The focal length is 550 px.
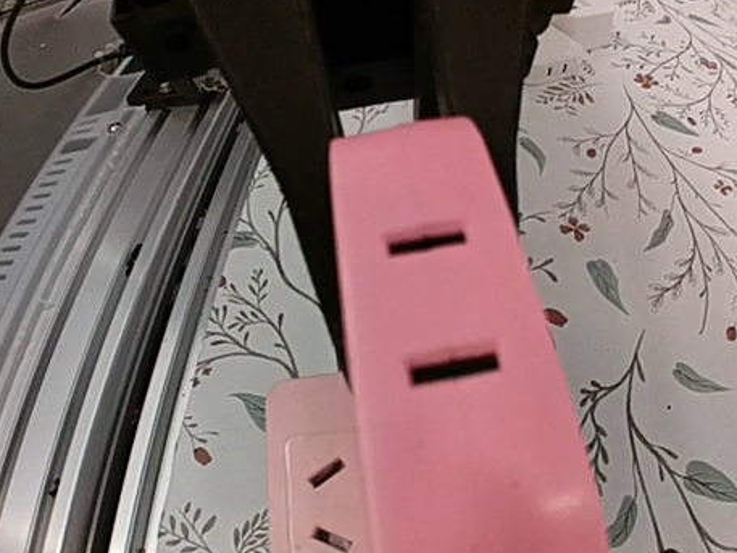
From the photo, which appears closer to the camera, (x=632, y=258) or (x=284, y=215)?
(x=632, y=258)

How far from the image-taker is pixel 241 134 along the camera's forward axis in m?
0.332

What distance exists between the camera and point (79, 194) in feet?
1.024

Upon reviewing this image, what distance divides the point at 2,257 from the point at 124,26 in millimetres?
264

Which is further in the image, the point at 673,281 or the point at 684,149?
the point at 684,149

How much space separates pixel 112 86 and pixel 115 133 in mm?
77

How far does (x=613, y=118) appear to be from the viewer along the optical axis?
1.004 ft

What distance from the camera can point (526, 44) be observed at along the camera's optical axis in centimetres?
7.6

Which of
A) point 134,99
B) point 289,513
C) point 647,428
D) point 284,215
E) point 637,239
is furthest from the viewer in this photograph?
point 134,99

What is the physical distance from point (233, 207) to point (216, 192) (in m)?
0.018

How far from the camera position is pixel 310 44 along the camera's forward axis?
0.075 m

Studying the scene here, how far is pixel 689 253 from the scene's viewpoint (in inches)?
9.35

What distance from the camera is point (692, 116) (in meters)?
0.305

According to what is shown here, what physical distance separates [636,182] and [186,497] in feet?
0.871

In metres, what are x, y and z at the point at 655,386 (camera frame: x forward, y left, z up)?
(0.198, -0.116, -0.043)

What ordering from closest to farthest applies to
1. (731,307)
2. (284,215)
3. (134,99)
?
1. (731,307)
2. (284,215)
3. (134,99)

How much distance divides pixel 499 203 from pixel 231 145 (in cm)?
30.0

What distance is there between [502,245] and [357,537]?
70 mm

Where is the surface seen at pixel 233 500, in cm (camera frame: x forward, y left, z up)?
(19.0, 5.2, -8.3)

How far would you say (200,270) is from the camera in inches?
10.43

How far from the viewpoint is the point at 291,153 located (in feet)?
0.254

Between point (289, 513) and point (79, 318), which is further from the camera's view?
point (79, 318)

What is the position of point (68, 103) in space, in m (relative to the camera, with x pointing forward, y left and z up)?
(0.391, 0.246, 0.143)
